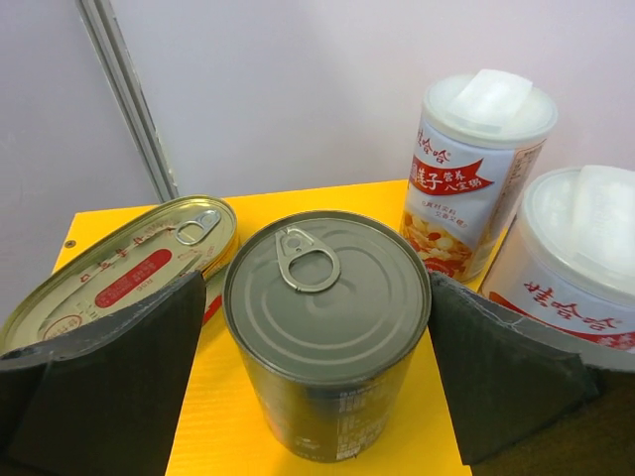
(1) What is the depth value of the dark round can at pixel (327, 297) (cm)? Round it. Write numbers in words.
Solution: Fourteen centimetres.
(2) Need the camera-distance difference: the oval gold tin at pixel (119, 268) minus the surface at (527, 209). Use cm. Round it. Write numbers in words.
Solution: Nine centimetres.
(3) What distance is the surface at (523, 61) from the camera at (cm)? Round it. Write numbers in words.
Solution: Twenty-eight centimetres.
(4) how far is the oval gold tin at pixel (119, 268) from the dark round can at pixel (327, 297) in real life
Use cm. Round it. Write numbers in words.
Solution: Sixteen centimetres.
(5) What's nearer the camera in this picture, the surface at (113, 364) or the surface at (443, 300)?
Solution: The surface at (113, 364).
